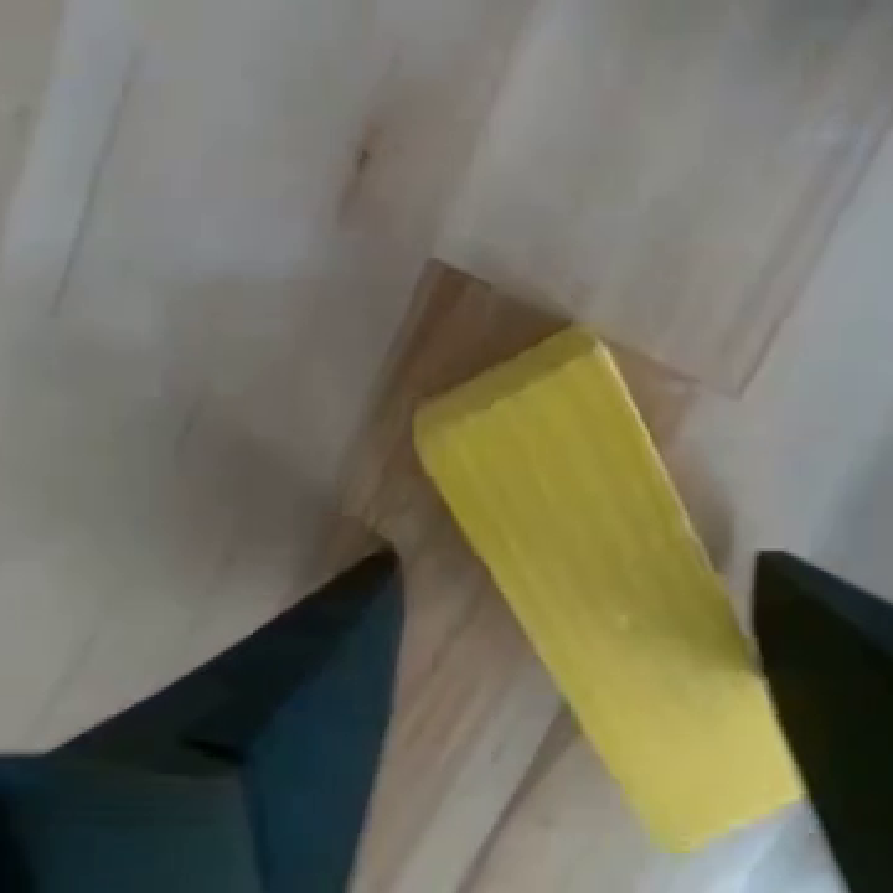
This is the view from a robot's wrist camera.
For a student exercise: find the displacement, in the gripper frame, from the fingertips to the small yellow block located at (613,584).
0.1 inches right, 0.4 inches up and 0.6 inches back, relative to the hand.
